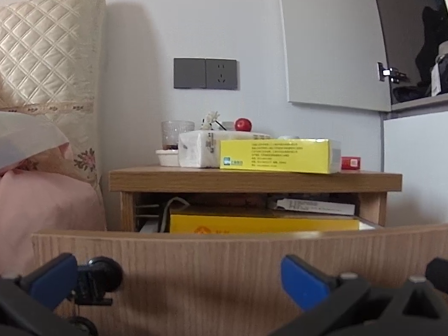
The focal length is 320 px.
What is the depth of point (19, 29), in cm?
66.0
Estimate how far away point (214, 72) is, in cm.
80.9
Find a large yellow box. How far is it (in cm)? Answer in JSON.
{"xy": [294, 156], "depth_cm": 36.3}
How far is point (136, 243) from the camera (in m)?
0.18
